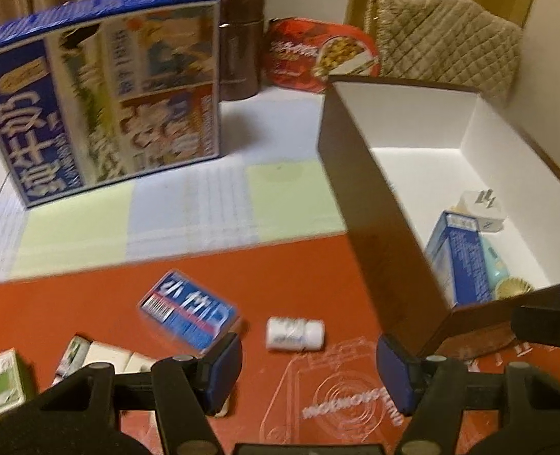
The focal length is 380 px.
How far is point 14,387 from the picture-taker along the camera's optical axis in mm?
244

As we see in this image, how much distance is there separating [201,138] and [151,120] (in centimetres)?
7.2

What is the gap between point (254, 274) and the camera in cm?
38.2

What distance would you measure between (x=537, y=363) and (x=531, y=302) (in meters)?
0.132

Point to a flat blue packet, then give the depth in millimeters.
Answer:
[190,315], 310 millimeters

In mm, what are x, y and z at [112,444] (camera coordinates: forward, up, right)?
(57, -39, -31)

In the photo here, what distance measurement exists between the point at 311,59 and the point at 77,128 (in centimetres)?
40.6

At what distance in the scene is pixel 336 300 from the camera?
365 mm

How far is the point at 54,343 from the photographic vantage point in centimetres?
30.9

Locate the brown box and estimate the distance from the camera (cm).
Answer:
(372,225), 34.7 cm

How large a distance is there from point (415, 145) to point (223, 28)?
13.59 inches

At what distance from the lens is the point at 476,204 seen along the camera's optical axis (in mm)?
431

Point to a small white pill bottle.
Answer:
(295, 334)

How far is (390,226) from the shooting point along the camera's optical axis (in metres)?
0.304

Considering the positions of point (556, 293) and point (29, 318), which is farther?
point (29, 318)

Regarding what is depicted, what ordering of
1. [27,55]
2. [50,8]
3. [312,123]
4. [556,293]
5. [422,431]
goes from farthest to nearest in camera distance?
[50,8] → [312,123] → [27,55] → [556,293] → [422,431]

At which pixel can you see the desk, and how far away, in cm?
(157, 210), 43.4 cm

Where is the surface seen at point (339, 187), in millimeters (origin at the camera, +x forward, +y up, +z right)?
(439, 47, 69)

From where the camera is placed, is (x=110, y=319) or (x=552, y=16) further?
(x=552, y=16)

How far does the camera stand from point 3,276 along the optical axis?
1.153ft

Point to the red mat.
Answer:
[64, 312]

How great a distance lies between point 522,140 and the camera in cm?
41.2
